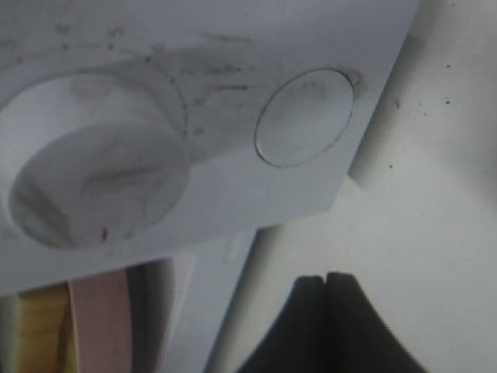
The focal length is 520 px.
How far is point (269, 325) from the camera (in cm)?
27.9
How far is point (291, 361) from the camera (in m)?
0.080
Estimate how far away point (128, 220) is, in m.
0.121
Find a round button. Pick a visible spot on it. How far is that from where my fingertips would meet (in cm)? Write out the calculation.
Where the fingertips would meet: at (321, 312), depth ≈ 12.0 cm
Round button: at (304, 119), depth ≈ 15.7 cm
Forward = object depth − fingertip depth = 15.7 − 12.0 = 3.7 cm
Right of the fingertips ≈ -0.5 cm
Down from the fingertips ≈ -4.8 cm
Distance = √(forward² + right² + down²) = √(3.7² + (-0.5)² + (-4.8)²) = 6.1 cm
